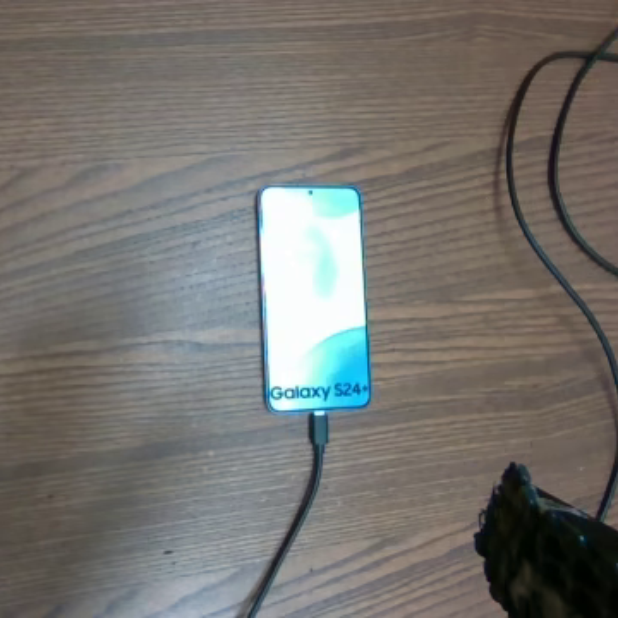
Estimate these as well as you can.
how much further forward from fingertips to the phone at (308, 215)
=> Around 31.7 centimetres forward.
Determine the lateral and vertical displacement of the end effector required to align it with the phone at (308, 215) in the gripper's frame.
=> The gripper should go 5.4 centimetres to the right and 4.3 centimetres down.
